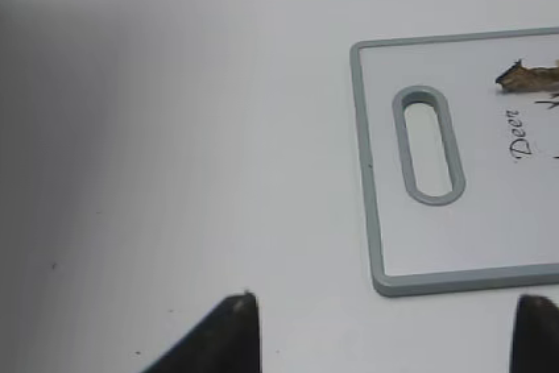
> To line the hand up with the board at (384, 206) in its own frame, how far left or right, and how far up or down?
Right by 0.3 cm, down by 9.4 cm
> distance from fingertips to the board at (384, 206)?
Roughly 29.4 cm
